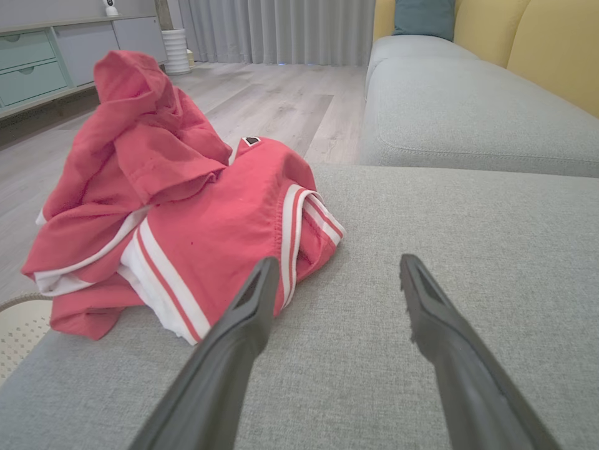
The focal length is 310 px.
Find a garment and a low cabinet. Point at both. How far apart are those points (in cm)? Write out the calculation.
Garment: at (188, 213), depth ≈ 18.9 cm
Low cabinet: at (6, 68), depth ≈ 138.0 cm
Offset in the image plane ≈ 172.4 cm
Depth offset = 138.0 - 18.9 = 119.1 cm
Total distance = √(offset in the image plane² + depth offset²) = √(172.4² + 119.1²) = 209.5 cm
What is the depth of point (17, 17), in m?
1.653
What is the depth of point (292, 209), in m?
0.217
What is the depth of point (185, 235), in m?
0.185
